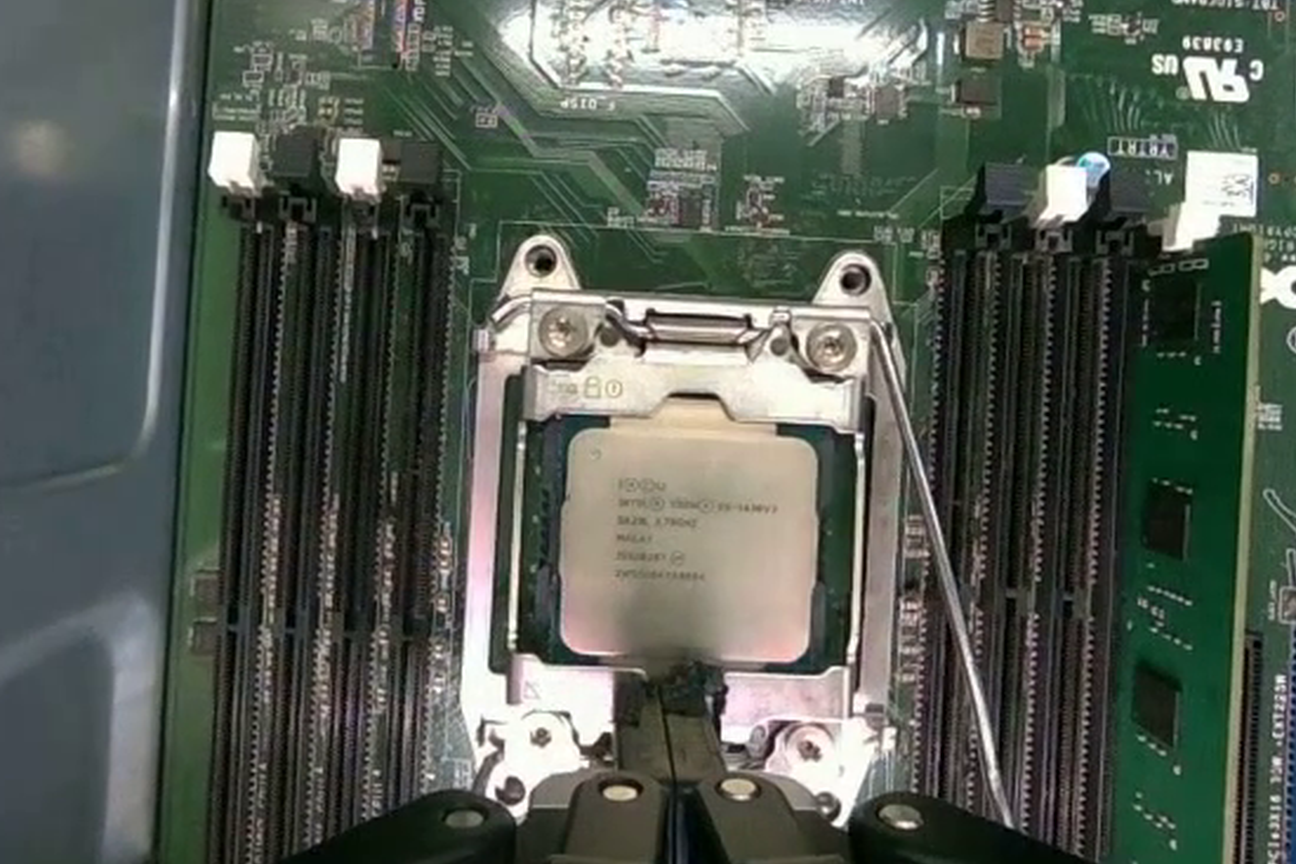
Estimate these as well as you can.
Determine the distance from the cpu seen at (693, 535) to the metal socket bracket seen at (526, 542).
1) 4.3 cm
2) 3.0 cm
2) 3.0 cm
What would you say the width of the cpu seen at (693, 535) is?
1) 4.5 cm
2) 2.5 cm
1) 4.5 cm
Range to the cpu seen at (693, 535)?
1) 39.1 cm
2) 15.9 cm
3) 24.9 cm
2) 15.9 cm
